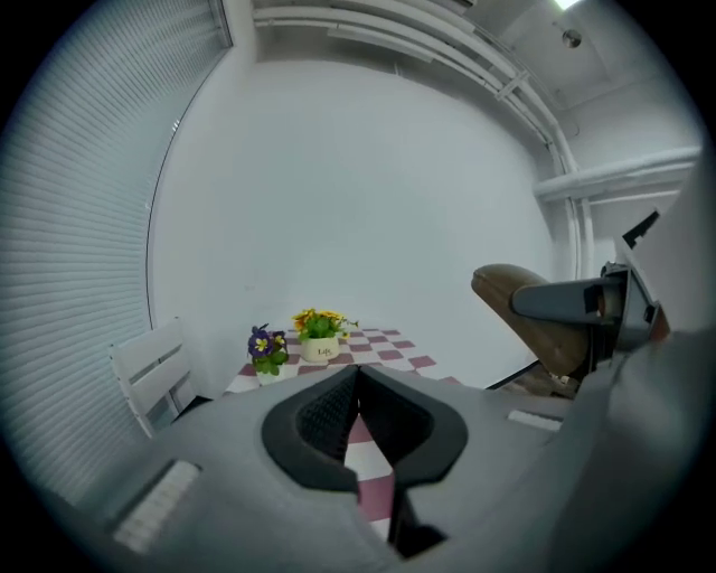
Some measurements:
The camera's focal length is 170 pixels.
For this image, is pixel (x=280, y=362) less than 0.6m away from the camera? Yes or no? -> yes
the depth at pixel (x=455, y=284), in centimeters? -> It's 87.0cm away.
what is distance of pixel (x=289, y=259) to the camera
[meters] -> Looks like 0.695m.
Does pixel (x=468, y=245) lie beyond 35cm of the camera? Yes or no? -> yes
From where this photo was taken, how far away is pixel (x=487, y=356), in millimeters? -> About 1002mm from the camera.
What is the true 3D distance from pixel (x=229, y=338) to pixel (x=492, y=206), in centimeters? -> Estimated: 168.7cm.
